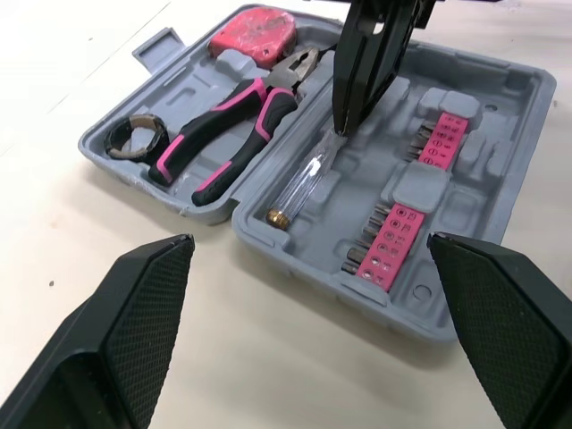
Query: Does point (479, 234) appear closer to the camera than the pink tape measure at (257, 27) in this picture? (yes/no)
Result: yes
Query: From where this photo was taken, how far away is point (356, 245)? [millimeters] Number only.
Result: 176
Query: Which of point (419, 332) or point (273, 22) is the shorter distance from the camera?
Result: point (419, 332)
Query: Please compare point (326, 135) and point (222, 399) and say which is nearer to the camera.
Result: point (222, 399)
Query: Point (375, 289) is how far from the camera? [millimeters] Number only.
Result: 152
